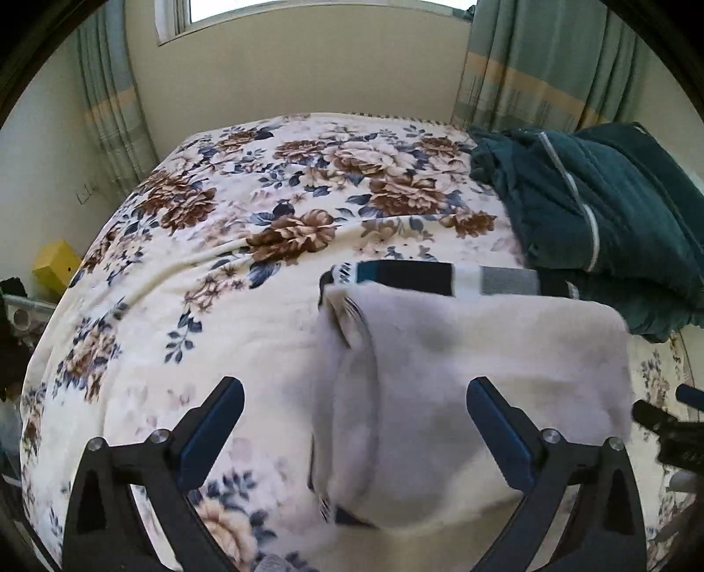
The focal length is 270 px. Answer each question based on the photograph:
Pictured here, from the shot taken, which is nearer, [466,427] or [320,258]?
[466,427]

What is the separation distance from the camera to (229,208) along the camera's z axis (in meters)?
0.469

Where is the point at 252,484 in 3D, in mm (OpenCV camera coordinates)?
(-109, 202, 228)

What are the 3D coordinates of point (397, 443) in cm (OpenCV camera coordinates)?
(2.3, 7.6, 12.6)

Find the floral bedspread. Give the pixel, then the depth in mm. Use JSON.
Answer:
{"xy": [183, 273], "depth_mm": 381}

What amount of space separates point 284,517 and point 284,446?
0.084m

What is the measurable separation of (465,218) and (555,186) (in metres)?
0.196

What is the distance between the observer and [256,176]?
0.531 m

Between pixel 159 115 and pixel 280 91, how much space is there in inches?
26.72

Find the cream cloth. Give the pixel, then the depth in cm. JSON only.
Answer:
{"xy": [440, 359], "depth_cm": 15.7}

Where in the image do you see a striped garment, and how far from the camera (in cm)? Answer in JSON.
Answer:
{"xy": [423, 277], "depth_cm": 22.7}

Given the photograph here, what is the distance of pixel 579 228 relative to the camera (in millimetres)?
306

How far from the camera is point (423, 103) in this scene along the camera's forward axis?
886 millimetres

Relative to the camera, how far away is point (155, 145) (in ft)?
3.282

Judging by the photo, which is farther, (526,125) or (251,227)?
(526,125)

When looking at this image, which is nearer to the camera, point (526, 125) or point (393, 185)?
point (393, 185)

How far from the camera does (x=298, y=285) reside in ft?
1.235

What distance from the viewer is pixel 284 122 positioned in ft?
2.353

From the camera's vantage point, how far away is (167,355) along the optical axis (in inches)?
11.91

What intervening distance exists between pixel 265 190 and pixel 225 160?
0.763 ft
